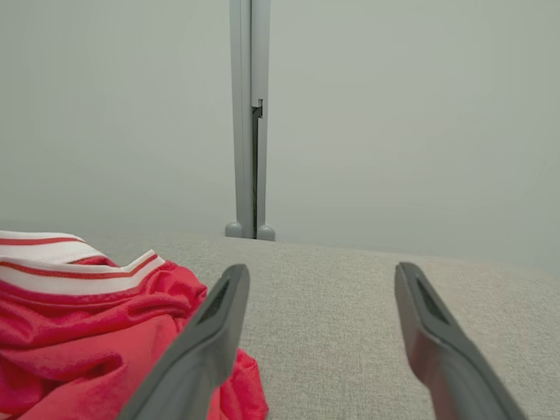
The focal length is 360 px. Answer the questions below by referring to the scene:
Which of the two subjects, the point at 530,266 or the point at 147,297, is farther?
the point at 530,266

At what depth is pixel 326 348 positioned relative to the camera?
0.28 metres

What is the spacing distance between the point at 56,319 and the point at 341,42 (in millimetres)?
653

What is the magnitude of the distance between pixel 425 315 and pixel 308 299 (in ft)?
0.90

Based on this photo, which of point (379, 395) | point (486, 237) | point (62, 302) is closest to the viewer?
point (62, 302)

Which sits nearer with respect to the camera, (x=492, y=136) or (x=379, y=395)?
(x=379, y=395)

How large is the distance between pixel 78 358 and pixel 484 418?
0.17m

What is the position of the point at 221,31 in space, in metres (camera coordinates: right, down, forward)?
(-0.106, -0.327, 0.707)

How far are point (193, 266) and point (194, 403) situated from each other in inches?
13.24

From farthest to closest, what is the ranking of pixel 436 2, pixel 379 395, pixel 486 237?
pixel 486 237
pixel 436 2
pixel 379 395

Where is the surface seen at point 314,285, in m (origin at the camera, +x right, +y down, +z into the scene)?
(0.036, 0.078, 0.367)

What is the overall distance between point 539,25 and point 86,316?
2.657 ft

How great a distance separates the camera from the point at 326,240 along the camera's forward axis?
827 mm

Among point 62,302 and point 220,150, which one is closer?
point 62,302

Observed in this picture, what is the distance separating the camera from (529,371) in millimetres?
264

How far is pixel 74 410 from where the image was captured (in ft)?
0.47

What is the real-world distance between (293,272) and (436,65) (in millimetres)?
519

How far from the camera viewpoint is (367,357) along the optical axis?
0.27m

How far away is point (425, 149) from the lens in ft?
2.38

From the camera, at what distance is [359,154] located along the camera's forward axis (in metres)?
0.75

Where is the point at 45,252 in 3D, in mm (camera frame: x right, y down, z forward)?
(-129, 24, 208)

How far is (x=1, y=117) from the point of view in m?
0.82

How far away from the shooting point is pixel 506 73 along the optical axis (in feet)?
2.16
